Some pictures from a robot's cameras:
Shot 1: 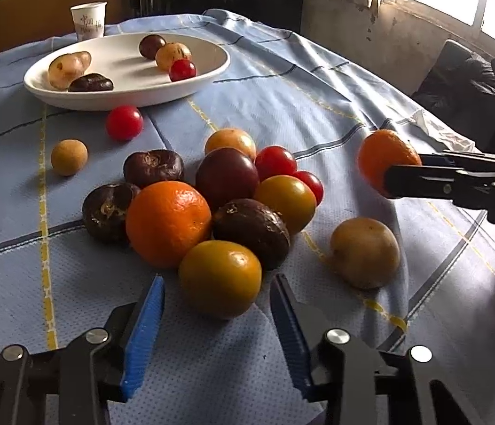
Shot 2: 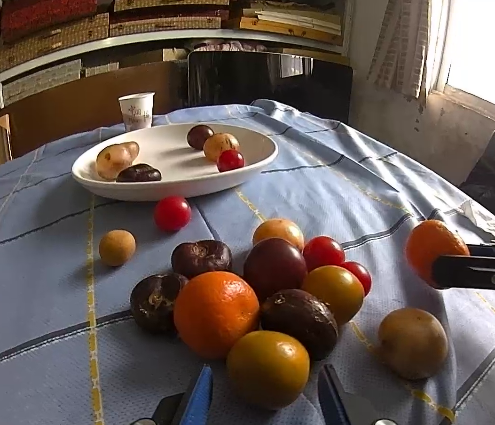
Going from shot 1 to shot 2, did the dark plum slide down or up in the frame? down
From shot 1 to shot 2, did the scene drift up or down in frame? down
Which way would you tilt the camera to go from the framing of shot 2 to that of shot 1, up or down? down
